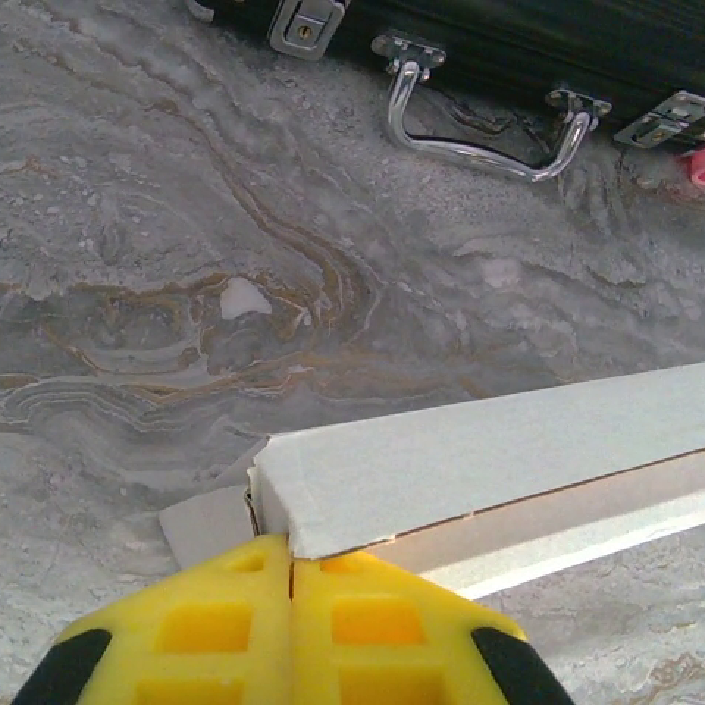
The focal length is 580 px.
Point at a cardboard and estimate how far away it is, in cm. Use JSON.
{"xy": [567, 476], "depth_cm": 10.8}
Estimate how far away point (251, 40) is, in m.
0.268
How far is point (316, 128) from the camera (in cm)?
26.9
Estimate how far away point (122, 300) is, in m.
0.227
